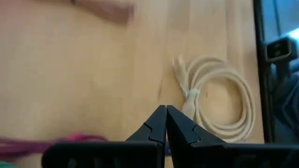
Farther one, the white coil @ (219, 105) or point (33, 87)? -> For the white coil @ (219, 105) versus point (33, 87), the deeper object is the white coil @ (219, 105).
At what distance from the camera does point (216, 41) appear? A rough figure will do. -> Looking through the camera, point (216, 41) is about 31 cm away.
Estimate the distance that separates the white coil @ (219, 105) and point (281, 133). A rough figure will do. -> The estimated distance from point (281, 133) to the white coil @ (219, 105) is 16 cm.
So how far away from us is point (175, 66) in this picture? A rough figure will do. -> Along the camera's viewing axis, point (175, 66) is 26 cm out.
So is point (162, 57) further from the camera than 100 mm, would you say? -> yes
